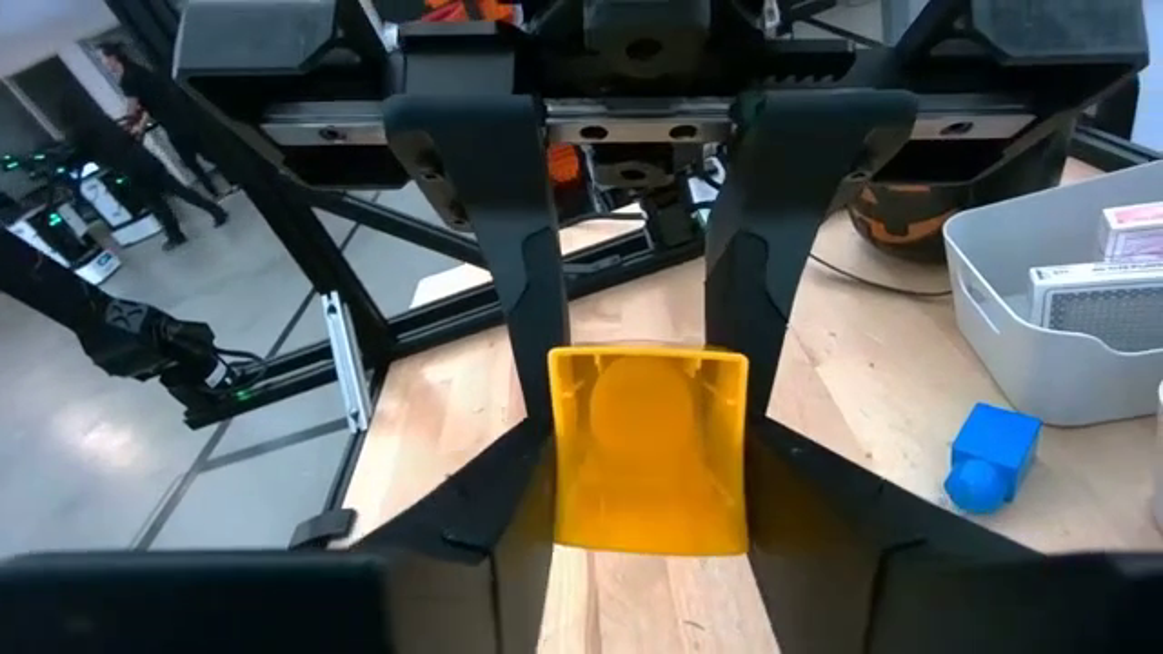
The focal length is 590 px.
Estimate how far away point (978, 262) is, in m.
0.41
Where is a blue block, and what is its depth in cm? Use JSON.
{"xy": [994, 444], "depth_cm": 31.5}
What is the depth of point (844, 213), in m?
0.59
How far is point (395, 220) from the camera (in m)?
0.59
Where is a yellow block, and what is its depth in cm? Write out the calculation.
Position in the image: (647, 400)
Edge pixels: (647, 347), (647, 553)
Size in the image = 553 - 347 = 206 px
True size ≈ 3.3 cm
Distance = focal length · true size / size in the image = 590 · 3.3 / 206 = 9.5 cm
